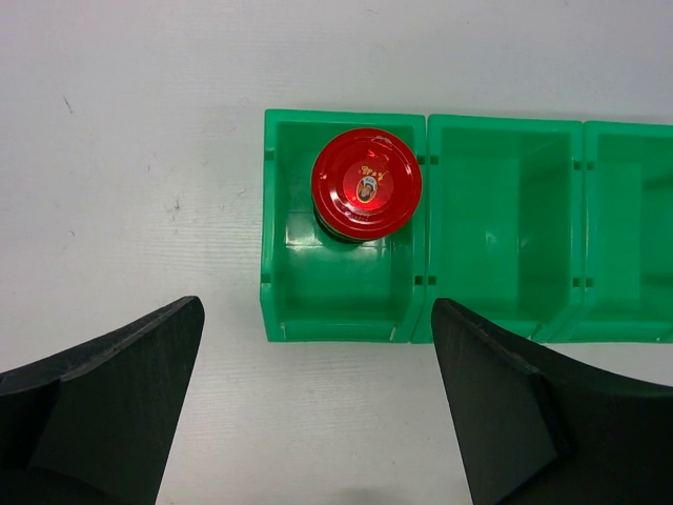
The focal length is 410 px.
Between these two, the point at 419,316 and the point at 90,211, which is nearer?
the point at 419,316

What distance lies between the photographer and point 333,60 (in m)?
0.379

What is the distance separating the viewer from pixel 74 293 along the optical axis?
1.201ft

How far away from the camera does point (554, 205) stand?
0.328 meters

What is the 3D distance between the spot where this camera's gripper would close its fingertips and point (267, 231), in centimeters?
15.7

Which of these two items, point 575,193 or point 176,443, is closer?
point 575,193

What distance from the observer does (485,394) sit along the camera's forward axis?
0.330 feet

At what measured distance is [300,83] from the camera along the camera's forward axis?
37.7cm

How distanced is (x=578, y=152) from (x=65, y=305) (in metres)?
0.447

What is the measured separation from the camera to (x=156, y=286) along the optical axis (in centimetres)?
37.0

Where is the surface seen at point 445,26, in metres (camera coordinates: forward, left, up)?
(0.384, -0.106, 0.219)

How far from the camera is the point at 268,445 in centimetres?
37.3

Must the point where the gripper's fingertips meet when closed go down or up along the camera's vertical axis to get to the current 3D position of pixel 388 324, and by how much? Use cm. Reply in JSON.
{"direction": "down", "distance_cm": 3.6}

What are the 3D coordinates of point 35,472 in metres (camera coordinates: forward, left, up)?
(0.068, 0.050, -0.036)

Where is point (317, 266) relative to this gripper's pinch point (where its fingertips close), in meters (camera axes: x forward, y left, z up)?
(0.225, 0.009, 0.010)

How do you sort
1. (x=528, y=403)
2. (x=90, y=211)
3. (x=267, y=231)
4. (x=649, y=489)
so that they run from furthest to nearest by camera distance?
(x=90, y=211)
(x=267, y=231)
(x=528, y=403)
(x=649, y=489)

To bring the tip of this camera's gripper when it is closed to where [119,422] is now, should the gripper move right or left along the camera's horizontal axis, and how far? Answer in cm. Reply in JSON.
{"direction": "left", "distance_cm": 4.4}

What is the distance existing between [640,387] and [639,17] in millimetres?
479

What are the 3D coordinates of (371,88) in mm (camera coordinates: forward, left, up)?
(380, -36, 158)

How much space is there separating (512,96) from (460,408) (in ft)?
1.175

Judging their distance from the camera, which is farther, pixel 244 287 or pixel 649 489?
pixel 244 287

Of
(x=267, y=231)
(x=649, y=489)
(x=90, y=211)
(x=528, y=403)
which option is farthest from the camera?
(x=90, y=211)

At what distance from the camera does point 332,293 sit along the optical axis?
0.375 m

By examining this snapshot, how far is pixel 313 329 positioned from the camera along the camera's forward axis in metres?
0.333

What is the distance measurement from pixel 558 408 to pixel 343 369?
320mm

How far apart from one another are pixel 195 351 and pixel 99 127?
315mm

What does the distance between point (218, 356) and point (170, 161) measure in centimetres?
18.2
